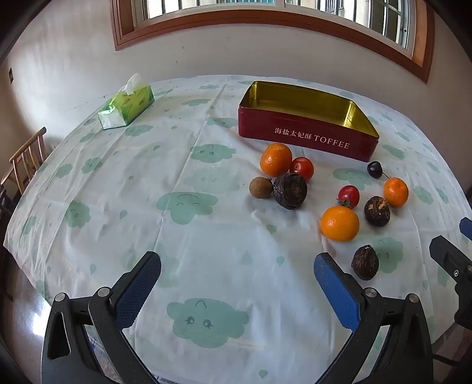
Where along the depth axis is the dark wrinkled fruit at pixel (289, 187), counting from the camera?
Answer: 18.1 cm
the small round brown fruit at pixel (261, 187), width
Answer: 2.5 cm
